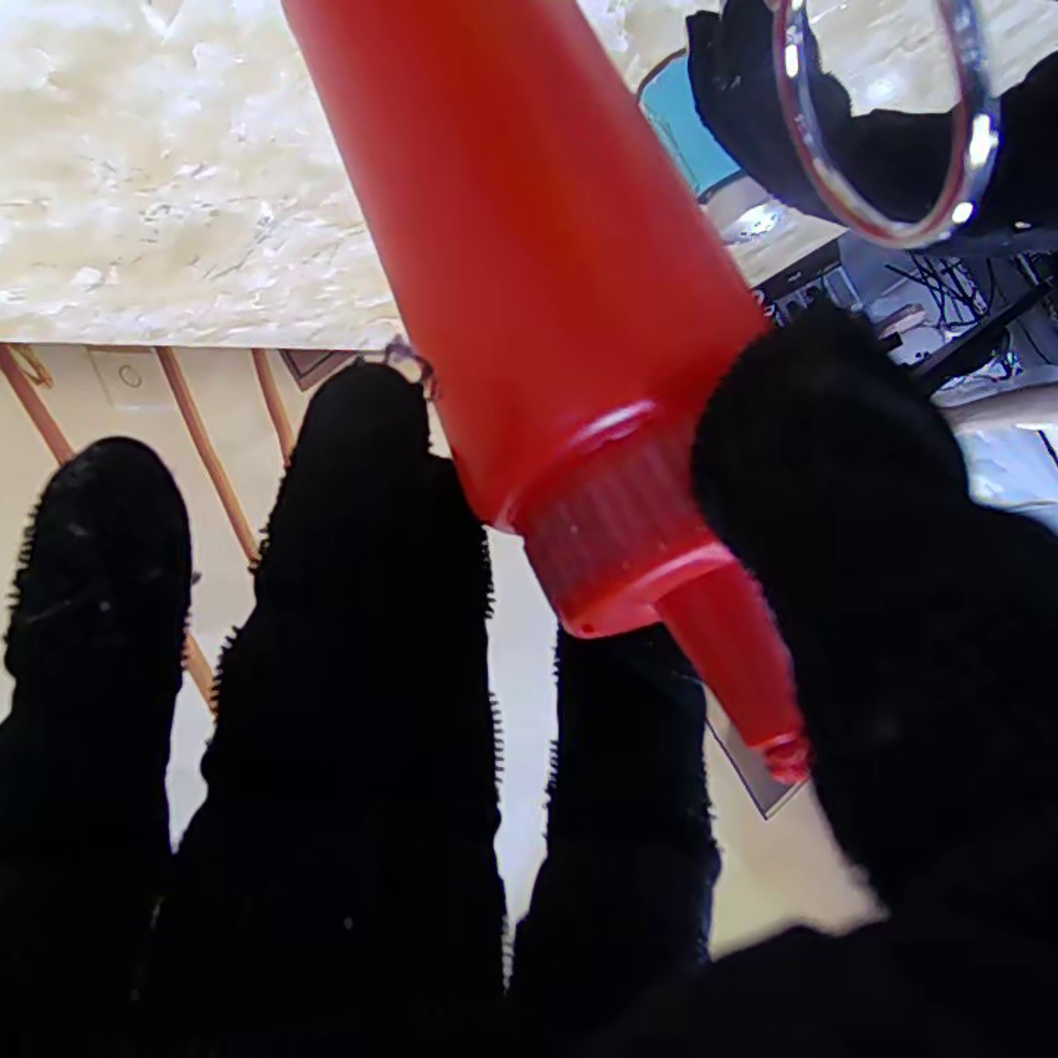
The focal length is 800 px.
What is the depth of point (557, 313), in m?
0.100
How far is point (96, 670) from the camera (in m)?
0.093
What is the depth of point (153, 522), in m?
0.096
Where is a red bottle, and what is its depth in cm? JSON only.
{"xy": [579, 310], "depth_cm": 9.9}
